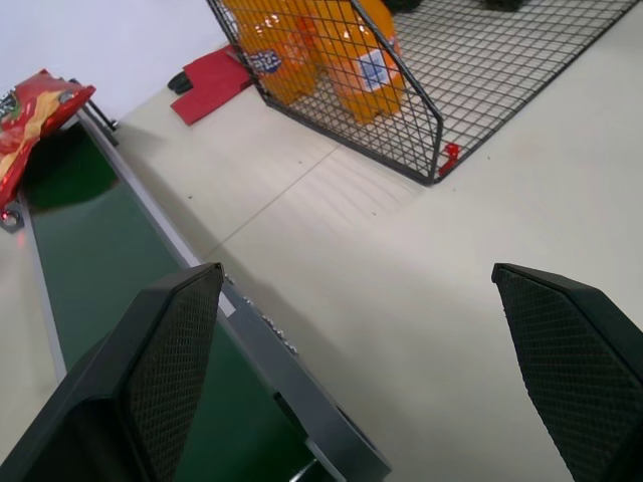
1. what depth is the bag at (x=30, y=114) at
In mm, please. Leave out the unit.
394
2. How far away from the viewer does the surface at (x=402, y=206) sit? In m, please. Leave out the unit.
0.286
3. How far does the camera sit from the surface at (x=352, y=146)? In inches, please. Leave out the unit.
13.6
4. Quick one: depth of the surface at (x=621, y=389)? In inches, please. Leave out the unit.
2.4
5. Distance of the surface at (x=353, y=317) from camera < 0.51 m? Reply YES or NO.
YES
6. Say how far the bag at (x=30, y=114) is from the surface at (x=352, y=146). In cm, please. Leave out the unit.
32.5
